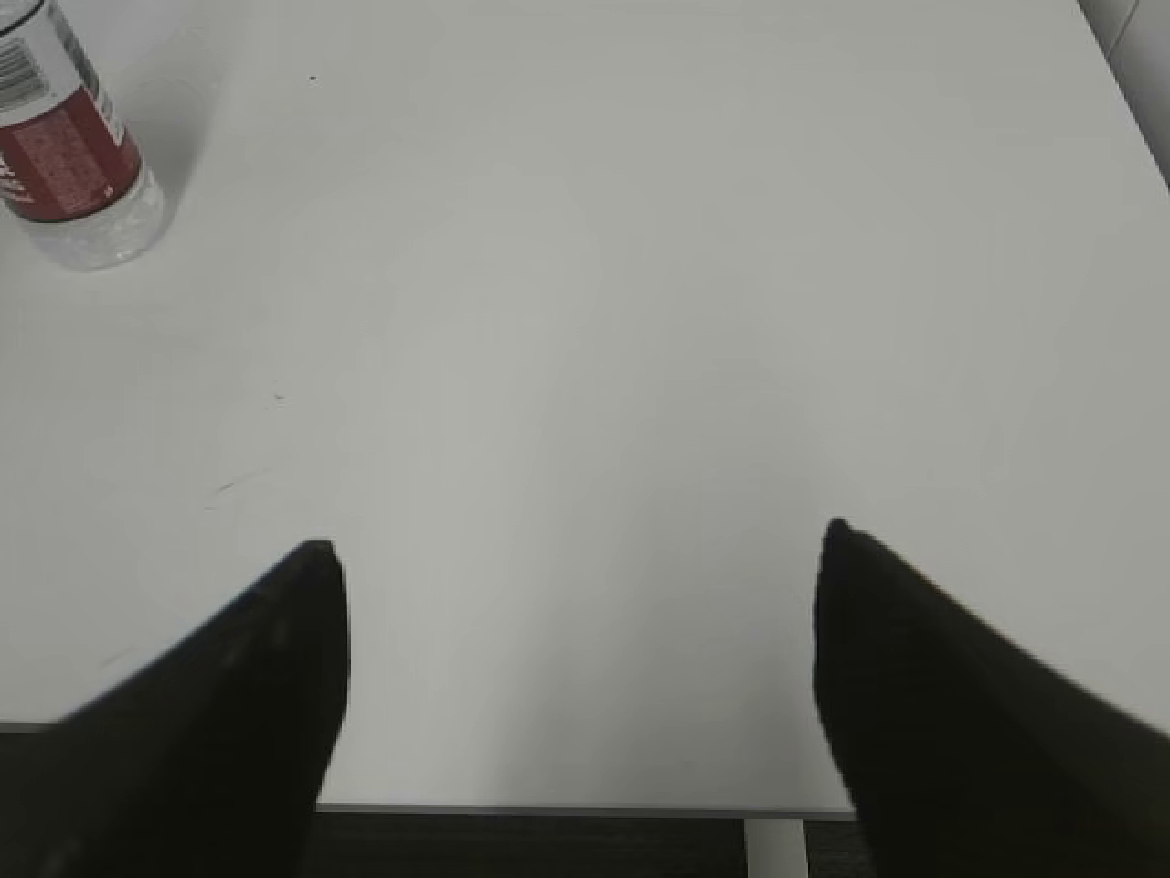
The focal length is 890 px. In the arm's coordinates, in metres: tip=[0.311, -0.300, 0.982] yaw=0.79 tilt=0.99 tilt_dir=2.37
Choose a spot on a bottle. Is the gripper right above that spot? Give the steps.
Bottle: pixel (72, 156)
Spot straight below the gripper: (581, 816)
Gap right in the picture ≈ -0.210 m
Gap up in the picture ≈ 0.254 m
Picture right, in the arm's axes = (cos(yaw), sin(yaw)) = (cos(0.79), sin(0.79)) = (0.704, 0.710)
Picture up, in the arm's axes = (-sin(yaw), cos(yaw)) = (-0.710, 0.704)
Move = gap right * picture right + gap up * picture up = -0.210 * (0.704, 0.710) + 0.254 * (-0.710, 0.704) = (-0.328, 0.030) m
Target = tip + move = (0.311, -0.300) + (-0.328, 0.030) = (-0.017, -0.270) m
Length of the move = sqrt((-0.328)^2 + 0.030^2) = 0.329 m
Lined up (within 0.02 m)? 0.329 >= 0.02, so no
